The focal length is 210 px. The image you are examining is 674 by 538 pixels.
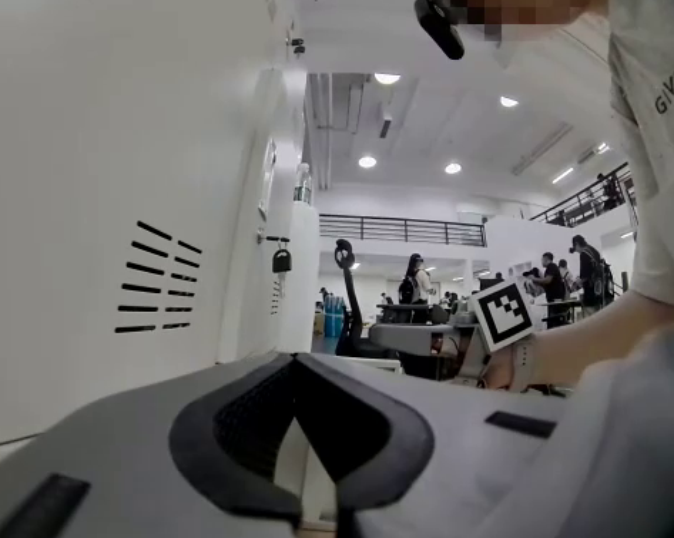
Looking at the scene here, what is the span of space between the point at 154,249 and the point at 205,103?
12.0cm

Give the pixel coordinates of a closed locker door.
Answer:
[20, 207]

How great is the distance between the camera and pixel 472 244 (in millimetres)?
7029

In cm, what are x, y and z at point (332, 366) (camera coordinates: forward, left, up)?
(10.0, 0.1, -4.6)

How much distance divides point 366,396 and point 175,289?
0.128 m

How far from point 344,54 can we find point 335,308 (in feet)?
13.538

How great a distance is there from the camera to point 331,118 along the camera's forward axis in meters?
4.273

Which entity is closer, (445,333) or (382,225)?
(445,333)

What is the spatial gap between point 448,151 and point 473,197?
7.960 ft

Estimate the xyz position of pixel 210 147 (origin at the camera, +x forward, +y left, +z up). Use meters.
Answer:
(0.134, 0.098, 0.096)

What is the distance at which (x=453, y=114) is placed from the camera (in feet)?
14.095

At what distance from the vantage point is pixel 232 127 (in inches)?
6.47

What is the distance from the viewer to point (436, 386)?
0.079 m

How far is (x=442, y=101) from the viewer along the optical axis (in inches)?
157.32

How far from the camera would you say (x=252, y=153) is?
219 mm

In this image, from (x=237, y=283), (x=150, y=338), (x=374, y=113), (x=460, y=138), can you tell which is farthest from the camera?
(x=460, y=138)

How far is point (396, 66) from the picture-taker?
1.178m

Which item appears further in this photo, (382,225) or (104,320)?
(382,225)
